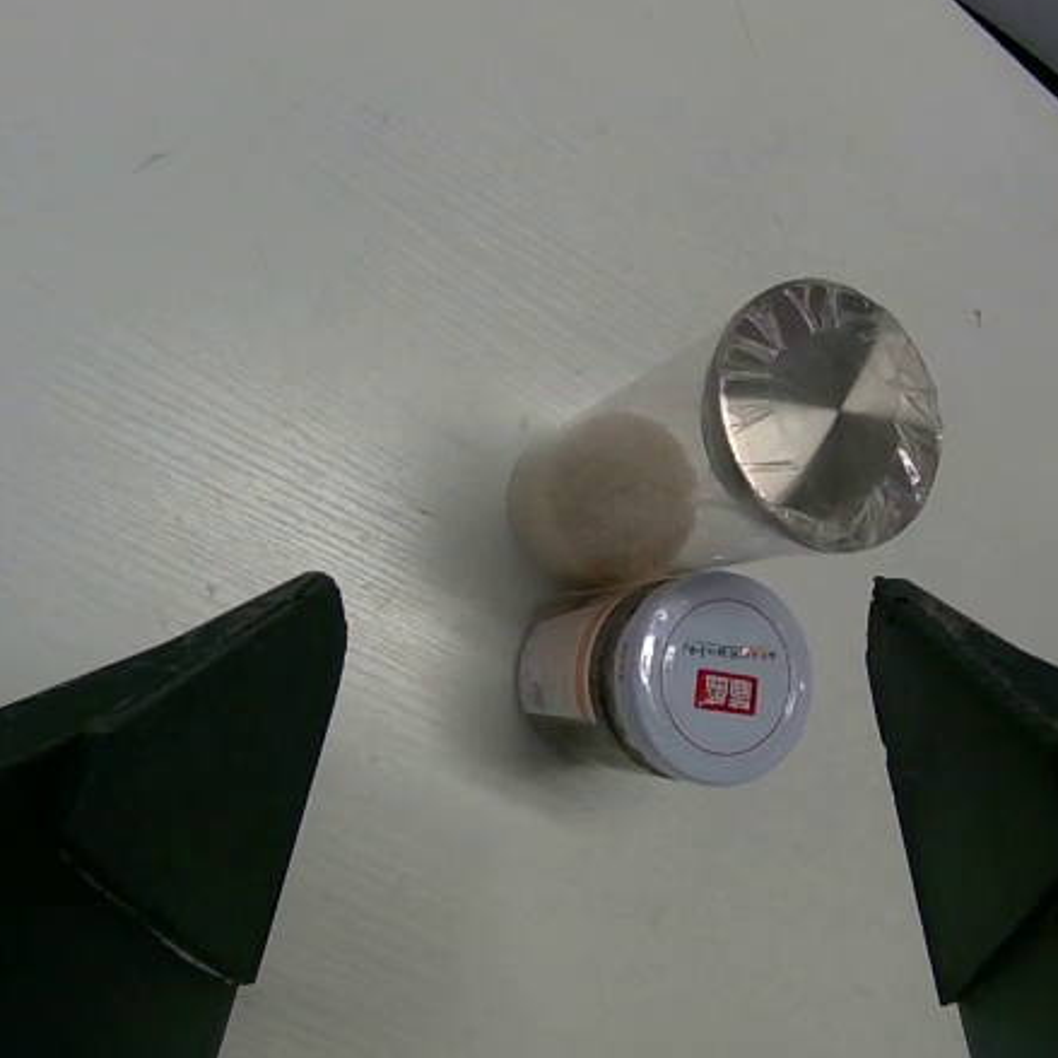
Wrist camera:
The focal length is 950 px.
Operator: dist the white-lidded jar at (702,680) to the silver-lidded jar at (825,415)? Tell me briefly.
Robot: Roughly 8.6 centimetres in a straight line.
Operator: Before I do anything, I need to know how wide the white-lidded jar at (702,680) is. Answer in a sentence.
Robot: I'd say 5.4 centimetres.
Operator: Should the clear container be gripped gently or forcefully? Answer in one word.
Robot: Gently
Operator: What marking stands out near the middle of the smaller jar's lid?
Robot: A red rectangle with white markings
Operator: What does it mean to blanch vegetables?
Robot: Boil briefly, then cool in ice water
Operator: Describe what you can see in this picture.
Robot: Two lidded containers, a tall clear one with pale contents and a shorter jar with a label, sit side by side on a pale surface between two dark gripper fingers.
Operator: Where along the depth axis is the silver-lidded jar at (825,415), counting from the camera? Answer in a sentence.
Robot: The silver-lidded jar at (825,415) sits about 23.0 centimetres away.
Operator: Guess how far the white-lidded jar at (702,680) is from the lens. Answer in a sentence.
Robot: I'd say 26.8 centimetres.
